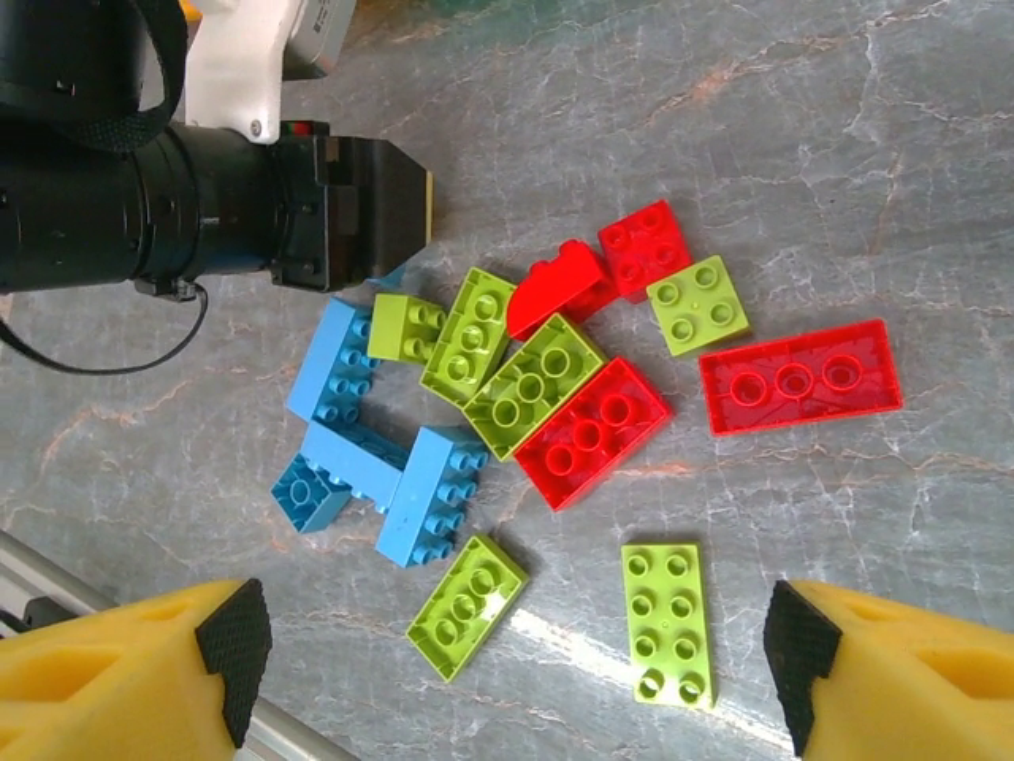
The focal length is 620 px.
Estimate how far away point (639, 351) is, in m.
0.274
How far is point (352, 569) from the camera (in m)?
0.334
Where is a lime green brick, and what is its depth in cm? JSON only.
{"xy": [484, 579], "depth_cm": 29.0}
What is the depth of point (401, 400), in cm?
32.9
